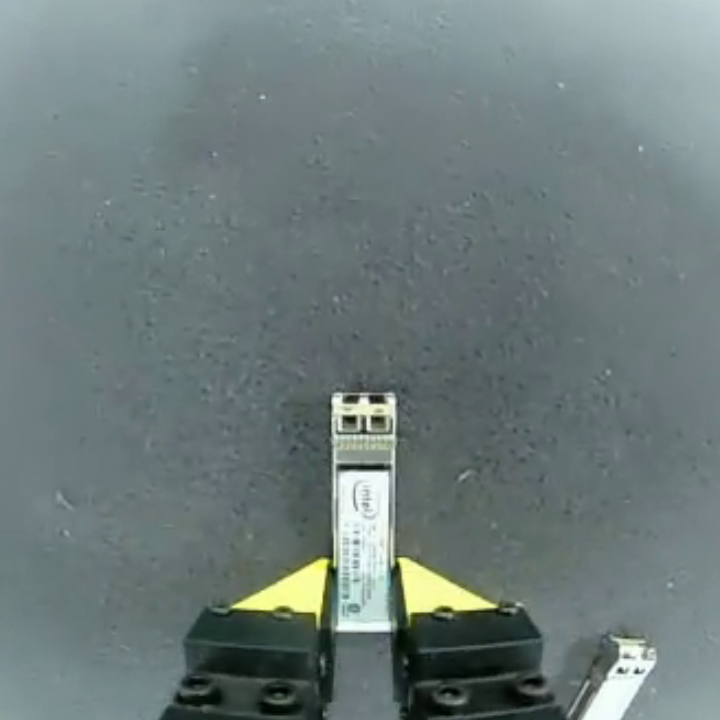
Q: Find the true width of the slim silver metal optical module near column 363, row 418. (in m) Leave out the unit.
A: 0.014
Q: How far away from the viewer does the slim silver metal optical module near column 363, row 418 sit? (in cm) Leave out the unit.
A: 10.4
